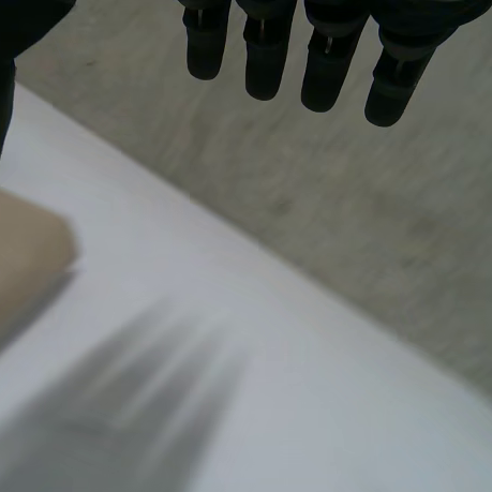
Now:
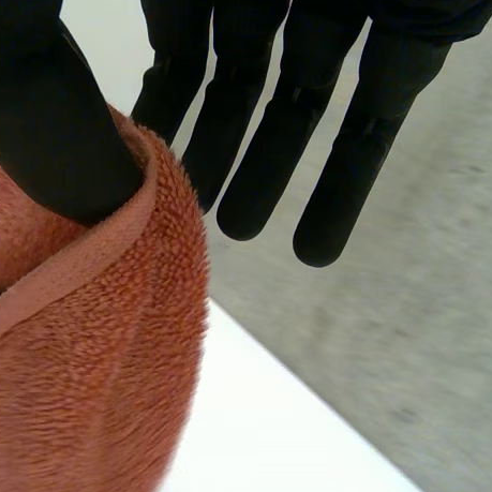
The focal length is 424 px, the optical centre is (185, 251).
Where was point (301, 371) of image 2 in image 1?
[184, 185]
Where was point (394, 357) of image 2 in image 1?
[270, 153]
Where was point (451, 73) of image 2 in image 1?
out of view
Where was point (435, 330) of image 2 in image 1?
[305, 119]
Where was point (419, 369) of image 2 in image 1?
[292, 160]
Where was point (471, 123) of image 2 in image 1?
out of view
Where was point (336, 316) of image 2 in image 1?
[212, 122]
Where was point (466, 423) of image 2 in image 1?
[333, 203]
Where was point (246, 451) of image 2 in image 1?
[120, 239]
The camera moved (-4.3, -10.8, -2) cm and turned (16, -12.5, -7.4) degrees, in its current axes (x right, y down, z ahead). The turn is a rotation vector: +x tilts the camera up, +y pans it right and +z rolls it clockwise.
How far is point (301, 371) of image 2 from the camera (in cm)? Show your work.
Same point in image 1: (184, 185)
Lens distortion: small
Corrected for the turn = (184, 185) rotated by (-16, 12.5, 7.4) degrees = (279, 311)
Shift in y = 311 - 371 = -60 px
Pixels from centre = 311 - 251 = 60 px
Depth = (focal length * move down - pixels from centre * move ahead) / shift = (424 * (-10.8) - 60 * (-2)) / (-60) = (-4579.2 - (-120)) / (-60) = -4459.2 / (-60) = 74.3 cm
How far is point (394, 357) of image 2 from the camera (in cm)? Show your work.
Same point in image 1: (270, 153)
Lens distortion: small
Corrected for the turn = (270, 153) rotated by (-16, 12.5, 7.4) degrees = (375, 289)
Shift in y = 289 - 357 = -68 px
Pixels from centre = 289 - 251 = 38 px
Depth = (focal length * move down - pixels from centre * move ahead) / shift = (424 * (-10.8) - 38 * (-2)) / (-68) = (-4579.2 - (-76)) / (-68) = -4503.2 / (-68) = 66.2 cm
